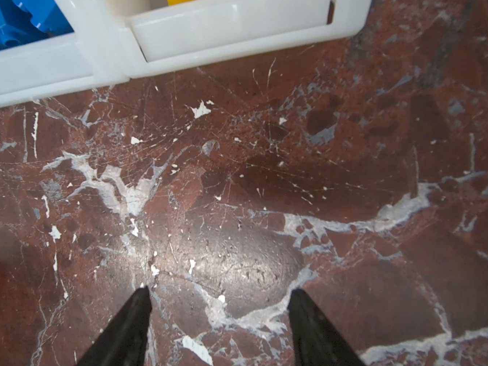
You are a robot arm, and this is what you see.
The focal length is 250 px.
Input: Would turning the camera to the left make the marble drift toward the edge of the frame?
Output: yes
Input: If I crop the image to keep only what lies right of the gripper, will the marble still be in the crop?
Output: yes
